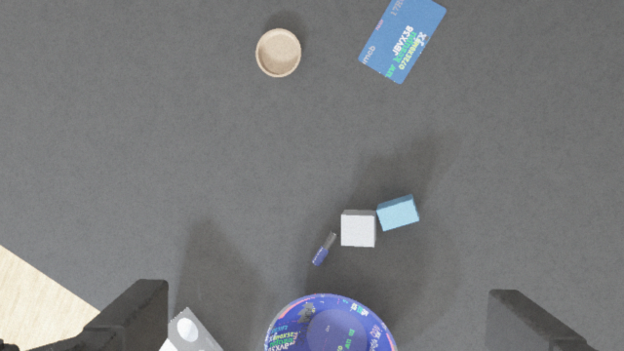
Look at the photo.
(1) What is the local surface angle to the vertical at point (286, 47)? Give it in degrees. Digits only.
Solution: 90
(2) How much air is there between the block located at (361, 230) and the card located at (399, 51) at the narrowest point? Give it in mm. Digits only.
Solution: 139
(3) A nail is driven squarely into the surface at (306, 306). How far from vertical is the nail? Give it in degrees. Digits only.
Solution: 51
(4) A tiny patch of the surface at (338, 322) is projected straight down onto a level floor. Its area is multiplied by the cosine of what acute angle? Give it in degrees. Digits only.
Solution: 0
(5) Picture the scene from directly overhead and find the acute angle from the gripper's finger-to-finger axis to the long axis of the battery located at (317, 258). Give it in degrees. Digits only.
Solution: 61
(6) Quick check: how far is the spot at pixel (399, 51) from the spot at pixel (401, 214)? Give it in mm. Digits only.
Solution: 170
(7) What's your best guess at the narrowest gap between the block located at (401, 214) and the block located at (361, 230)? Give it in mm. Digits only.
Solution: 5
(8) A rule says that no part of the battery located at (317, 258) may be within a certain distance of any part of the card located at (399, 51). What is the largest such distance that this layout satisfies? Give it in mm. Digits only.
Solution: 176
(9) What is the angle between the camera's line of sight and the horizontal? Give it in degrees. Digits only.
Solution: 75
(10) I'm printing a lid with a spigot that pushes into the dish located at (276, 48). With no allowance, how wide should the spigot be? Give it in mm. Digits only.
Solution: 46
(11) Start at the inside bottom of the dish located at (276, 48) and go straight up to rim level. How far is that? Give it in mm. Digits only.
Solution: 6
